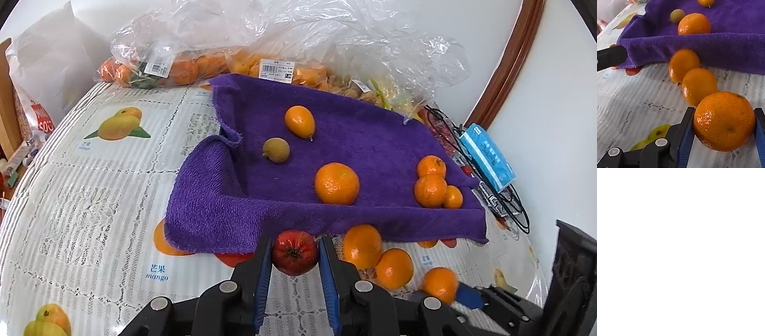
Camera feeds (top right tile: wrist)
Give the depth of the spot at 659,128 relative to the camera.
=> Roughly 0.154 meters from the viewpoint.
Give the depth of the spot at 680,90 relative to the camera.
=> Roughly 0.173 meters from the viewpoint.
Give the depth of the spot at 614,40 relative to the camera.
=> Roughly 0.335 meters from the viewpoint.
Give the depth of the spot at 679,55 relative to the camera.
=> Roughly 0.162 meters from the viewpoint.
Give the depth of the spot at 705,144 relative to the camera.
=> Roughly 0.104 meters from the viewpoint.
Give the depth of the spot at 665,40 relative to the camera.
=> Roughly 0.178 meters from the viewpoint.
